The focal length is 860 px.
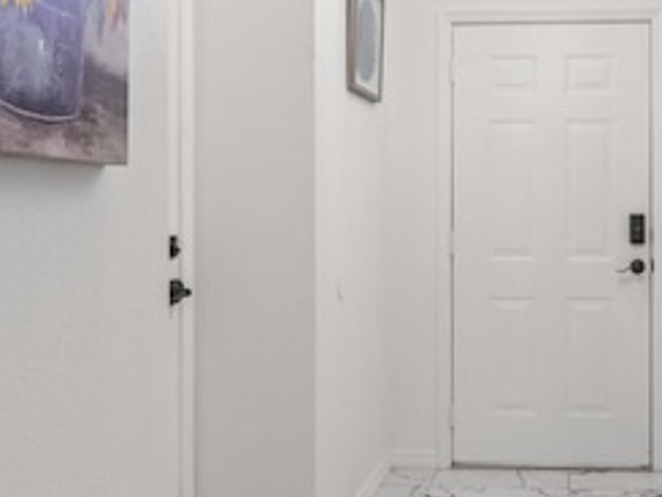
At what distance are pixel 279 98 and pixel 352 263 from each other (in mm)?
765

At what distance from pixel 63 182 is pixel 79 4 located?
0.87 ft

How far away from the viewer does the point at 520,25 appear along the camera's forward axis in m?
3.68

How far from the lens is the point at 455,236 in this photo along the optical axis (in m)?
3.81

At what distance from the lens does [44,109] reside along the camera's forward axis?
1.26 m

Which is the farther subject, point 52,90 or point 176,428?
point 176,428

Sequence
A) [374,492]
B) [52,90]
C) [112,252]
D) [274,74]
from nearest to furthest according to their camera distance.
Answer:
[52,90] → [112,252] → [274,74] → [374,492]

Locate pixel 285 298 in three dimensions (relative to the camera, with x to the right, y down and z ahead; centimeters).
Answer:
(-12, 15, 278)

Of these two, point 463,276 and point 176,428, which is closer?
point 176,428

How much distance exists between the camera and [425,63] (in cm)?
378

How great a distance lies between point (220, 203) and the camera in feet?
9.28

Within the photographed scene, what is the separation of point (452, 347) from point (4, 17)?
116 inches

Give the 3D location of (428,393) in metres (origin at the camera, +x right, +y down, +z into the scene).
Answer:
(0.45, 0.64, 3.86)

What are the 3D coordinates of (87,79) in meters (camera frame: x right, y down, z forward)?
(-0.34, -0.25, 1.35)

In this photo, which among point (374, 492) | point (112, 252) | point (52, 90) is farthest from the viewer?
point (374, 492)

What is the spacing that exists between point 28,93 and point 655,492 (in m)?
2.97

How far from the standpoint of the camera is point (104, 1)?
4.51 ft

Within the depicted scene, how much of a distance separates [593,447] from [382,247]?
1291 millimetres

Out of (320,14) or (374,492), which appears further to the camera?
(374,492)

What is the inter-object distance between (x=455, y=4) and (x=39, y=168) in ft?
9.10

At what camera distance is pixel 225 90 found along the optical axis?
2786mm

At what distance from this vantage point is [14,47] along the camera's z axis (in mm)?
1183

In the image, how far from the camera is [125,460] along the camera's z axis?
158 cm
